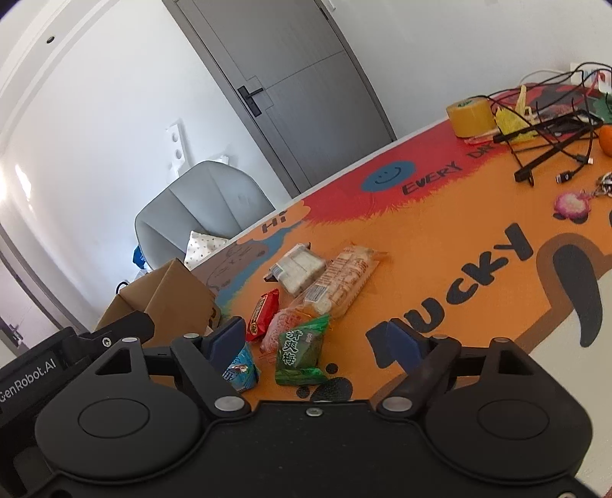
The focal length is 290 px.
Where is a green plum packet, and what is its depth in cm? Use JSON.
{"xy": [300, 344], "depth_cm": 20.7}
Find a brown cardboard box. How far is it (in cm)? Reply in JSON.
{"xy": [177, 301], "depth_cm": 28.7}
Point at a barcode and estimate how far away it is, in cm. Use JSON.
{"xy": [313, 294], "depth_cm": 25.9}
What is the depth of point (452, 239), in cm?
25.4
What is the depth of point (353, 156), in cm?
191.8
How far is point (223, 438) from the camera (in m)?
0.045
